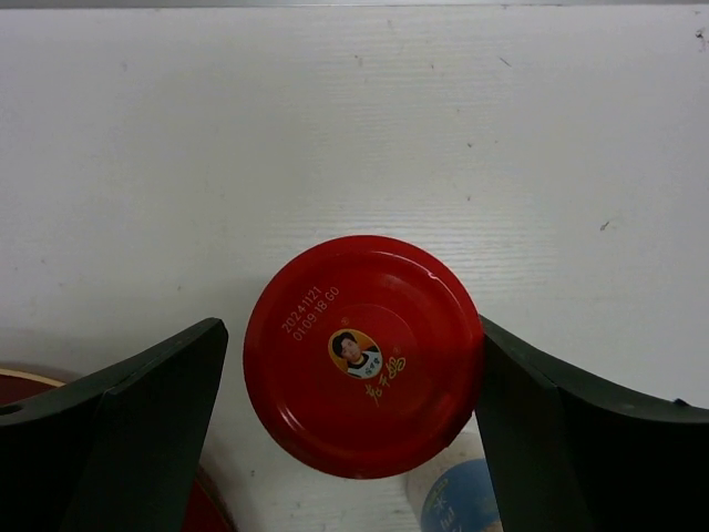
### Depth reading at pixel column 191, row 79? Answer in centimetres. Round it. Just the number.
25

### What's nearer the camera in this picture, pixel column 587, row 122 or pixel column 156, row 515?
pixel column 156, row 515

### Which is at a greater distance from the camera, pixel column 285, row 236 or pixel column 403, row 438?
pixel column 285, row 236

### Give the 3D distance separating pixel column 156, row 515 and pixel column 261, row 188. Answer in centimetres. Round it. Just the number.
18

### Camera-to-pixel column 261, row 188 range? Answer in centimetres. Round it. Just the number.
25

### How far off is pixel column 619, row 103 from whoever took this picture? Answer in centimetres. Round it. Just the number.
27

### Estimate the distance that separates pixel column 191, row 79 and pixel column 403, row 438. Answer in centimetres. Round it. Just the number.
23

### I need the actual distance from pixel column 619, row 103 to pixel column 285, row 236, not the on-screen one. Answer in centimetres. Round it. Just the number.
23

